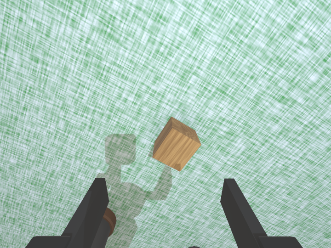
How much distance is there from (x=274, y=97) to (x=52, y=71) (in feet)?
1.138

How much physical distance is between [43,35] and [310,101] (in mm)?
414

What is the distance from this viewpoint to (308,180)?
305mm

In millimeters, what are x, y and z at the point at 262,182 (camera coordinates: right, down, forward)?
(192, 116, 309)

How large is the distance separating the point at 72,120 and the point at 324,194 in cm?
50.5

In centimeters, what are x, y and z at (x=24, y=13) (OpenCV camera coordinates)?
(-18.9, -14.9, 21.0)

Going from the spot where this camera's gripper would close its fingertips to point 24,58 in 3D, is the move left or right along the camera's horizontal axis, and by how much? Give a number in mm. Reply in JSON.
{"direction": "left", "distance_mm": 207}

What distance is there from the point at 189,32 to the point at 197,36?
1.3cm

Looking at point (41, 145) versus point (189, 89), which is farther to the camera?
point (41, 145)

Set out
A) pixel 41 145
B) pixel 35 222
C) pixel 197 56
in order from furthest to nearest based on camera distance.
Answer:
pixel 35 222, pixel 41 145, pixel 197 56

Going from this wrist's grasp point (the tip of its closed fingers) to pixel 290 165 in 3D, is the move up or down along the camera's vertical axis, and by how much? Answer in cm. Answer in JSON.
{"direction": "down", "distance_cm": 3.1}

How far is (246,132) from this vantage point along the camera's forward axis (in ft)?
0.886

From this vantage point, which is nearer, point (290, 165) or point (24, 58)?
point (24, 58)

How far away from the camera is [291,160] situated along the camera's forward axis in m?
0.290

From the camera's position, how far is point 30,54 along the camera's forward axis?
229 millimetres

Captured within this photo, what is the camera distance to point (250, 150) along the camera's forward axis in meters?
0.282

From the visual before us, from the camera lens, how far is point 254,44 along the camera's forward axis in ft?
0.727

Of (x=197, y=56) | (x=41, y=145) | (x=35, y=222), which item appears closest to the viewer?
(x=197, y=56)

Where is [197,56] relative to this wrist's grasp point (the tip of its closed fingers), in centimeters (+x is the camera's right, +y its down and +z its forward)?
(4.6, -14.6, 11.4)

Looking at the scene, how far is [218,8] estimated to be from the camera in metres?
0.207

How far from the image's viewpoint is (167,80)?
240mm

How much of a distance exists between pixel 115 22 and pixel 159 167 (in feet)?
0.797

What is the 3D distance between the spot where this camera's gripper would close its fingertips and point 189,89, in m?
0.170

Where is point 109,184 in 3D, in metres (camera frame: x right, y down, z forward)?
(-0.111, 0.120, 0.313)

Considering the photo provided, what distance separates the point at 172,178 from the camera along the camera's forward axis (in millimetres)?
306

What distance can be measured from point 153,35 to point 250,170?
28.8 cm

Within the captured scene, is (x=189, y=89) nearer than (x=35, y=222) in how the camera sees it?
Yes
